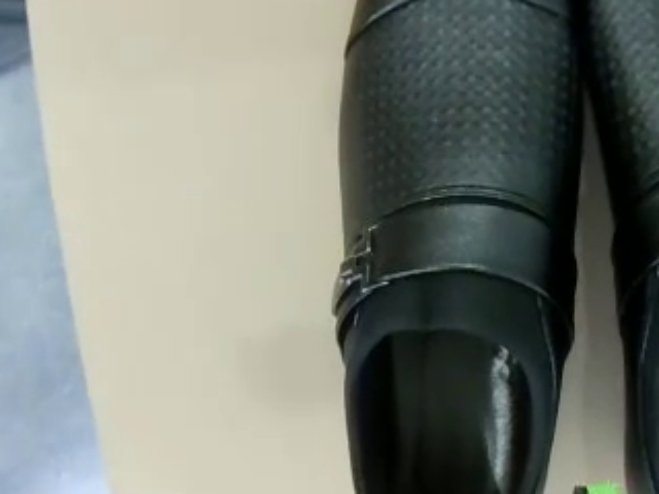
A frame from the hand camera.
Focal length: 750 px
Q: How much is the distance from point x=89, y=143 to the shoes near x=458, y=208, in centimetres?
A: Just about 19.1 cm.
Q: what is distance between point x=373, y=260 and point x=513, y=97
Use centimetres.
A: It comes to 6.8 cm.
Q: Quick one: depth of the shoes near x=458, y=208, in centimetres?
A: Roughly 21.9 cm from the viewpoint.
